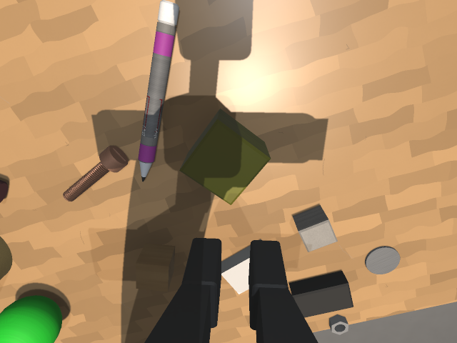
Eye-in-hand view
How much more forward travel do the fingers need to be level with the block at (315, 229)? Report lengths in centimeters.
around 8.2 centimeters
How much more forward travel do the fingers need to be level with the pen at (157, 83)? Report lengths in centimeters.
around 9.4 centimeters
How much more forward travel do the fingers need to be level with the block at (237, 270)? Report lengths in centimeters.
around 8.6 centimeters
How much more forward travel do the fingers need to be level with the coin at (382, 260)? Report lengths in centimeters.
around 10.0 centimeters
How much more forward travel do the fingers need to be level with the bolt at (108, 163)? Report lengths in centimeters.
around 8.6 centimeters
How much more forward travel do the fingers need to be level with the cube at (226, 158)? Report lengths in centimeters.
around 6.9 centimeters
